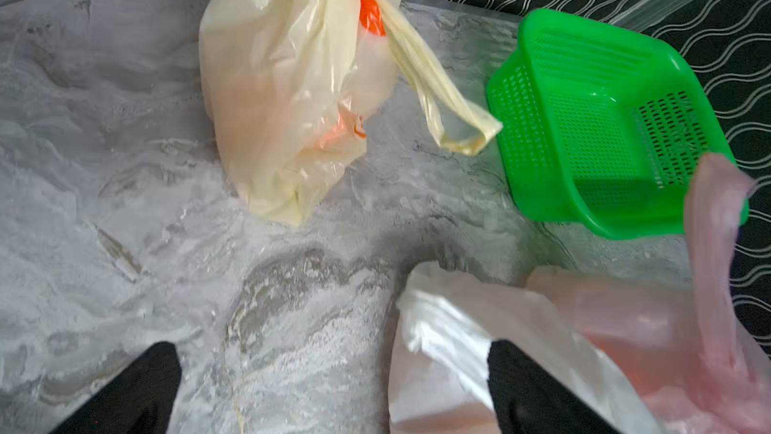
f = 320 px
In the gripper's frame, the white bag at pixel <432, 412> sits relative to its pointing line, up or down, at 17.2 cm down.
Measured left/right from the fingertips, the white bag at pixel <432, 412> sits 7.3 cm to the right.
Relative to the jaws, the side-to-side position of the yellowish bag at pixel <307, 36> is 1.8 cm to the left.
